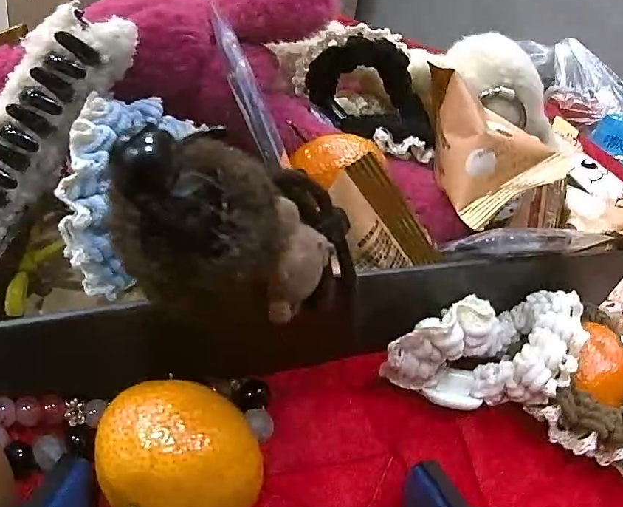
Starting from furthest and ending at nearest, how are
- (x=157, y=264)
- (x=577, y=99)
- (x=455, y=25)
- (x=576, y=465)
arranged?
(x=455, y=25), (x=577, y=99), (x=576, y=465), (x=157, y=264)

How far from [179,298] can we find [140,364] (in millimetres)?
44

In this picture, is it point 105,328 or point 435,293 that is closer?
point 105,328

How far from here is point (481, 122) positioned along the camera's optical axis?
0.482 ft

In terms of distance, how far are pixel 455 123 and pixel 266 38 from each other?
0.238ft

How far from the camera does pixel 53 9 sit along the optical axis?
0.828 meters

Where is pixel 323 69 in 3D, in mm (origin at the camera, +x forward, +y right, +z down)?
(187, 7, -80)

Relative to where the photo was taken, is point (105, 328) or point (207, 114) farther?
point (207, 114)

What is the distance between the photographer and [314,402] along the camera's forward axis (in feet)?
0.425

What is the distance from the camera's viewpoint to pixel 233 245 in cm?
6.9

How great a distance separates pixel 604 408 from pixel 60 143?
0.603 feet

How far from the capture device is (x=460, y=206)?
0.486 feet

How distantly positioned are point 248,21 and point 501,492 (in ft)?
0.575

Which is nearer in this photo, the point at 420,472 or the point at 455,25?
the point at 420,472

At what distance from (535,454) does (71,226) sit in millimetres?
159

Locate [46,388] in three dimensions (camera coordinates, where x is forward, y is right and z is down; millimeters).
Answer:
(101, -69, 34)

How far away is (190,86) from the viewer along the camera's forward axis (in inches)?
5.59

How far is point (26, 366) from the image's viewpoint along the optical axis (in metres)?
0.093

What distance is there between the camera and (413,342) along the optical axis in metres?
0.124

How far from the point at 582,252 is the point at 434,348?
8.5 centimetres

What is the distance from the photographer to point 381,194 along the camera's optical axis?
0.131 metres

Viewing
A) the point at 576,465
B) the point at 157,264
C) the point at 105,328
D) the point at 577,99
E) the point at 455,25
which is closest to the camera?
the point at 157,264

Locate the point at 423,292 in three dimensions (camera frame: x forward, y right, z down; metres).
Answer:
(0.129, 0.033, 0.010)
